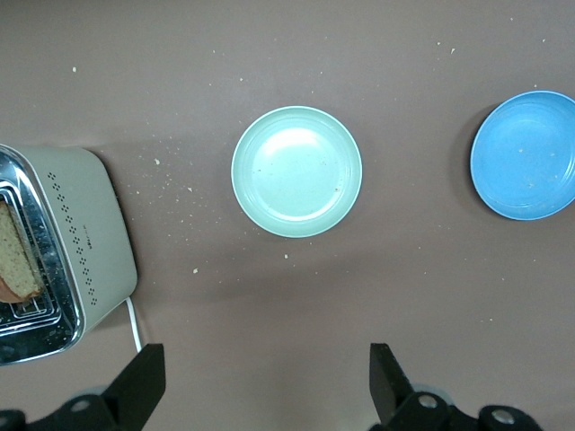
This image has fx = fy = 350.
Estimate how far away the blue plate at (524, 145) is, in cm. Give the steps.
Physical span ≈ 19.2 cm
Edge pixels: (522, 94), (522, 219)
Span in pixels = 219 − 94 = 125 px
Depth = focal length × physical span / span in pixels = 350 × 19.2 / 125 = 53.8 cm
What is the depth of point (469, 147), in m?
0.548
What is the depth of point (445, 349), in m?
0.611
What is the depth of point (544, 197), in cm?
55.6
